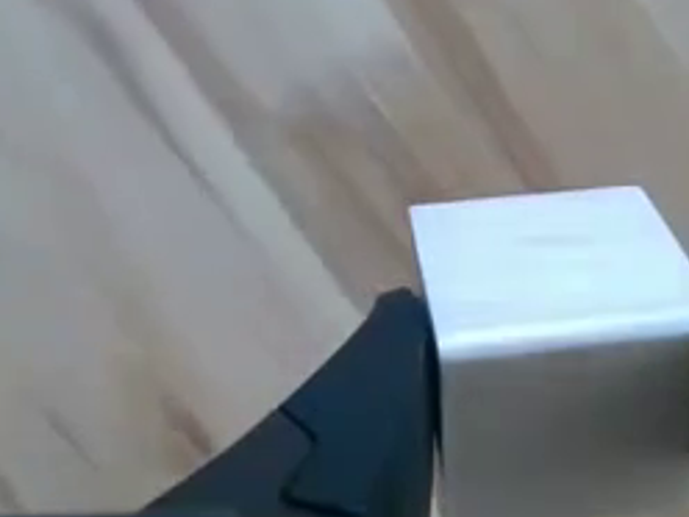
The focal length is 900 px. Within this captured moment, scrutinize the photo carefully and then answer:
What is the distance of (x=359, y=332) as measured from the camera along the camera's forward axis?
0.096m

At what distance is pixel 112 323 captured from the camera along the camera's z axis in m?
0.209

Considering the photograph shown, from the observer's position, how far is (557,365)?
8.9 cm

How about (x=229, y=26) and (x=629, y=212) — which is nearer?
(x=629, y=212)

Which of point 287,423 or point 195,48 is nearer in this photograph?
point 287,423

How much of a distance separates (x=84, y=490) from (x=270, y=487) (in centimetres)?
16.3

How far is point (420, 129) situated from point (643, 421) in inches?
4.27

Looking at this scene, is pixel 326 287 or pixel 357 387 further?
pixel 326 287

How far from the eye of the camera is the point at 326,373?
0.279 ft

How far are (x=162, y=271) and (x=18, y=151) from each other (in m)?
0.041

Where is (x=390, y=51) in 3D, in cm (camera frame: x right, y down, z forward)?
(1.0, -4.4, 18.9)

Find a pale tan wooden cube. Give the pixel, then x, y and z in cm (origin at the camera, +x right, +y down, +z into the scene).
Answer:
(559,329), at (2.1, 0.7, 8.8)

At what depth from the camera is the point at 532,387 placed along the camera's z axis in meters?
0.091

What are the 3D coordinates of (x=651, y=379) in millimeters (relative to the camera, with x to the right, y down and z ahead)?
(31, 12, 90)

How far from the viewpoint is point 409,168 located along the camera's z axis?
7.58 inches

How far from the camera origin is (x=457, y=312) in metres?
0.092

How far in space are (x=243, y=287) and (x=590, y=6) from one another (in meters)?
0.096

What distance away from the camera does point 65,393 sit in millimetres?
213
